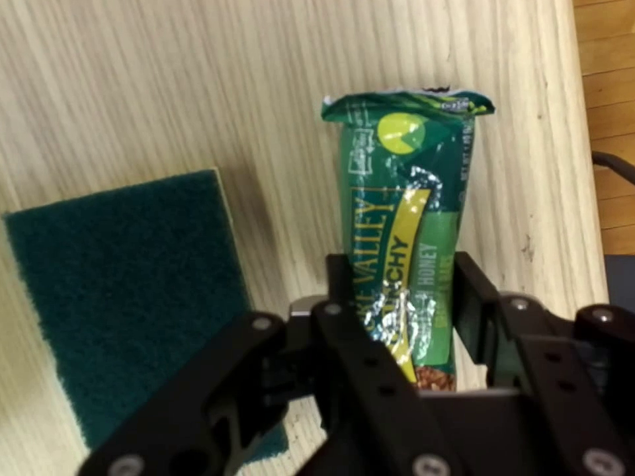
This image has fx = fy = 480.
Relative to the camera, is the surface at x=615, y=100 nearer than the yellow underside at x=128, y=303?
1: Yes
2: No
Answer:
2: No
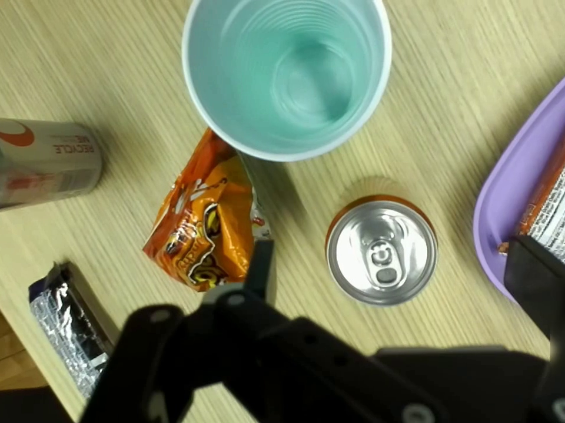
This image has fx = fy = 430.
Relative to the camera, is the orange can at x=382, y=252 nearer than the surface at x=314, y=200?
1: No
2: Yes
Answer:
2: Yes
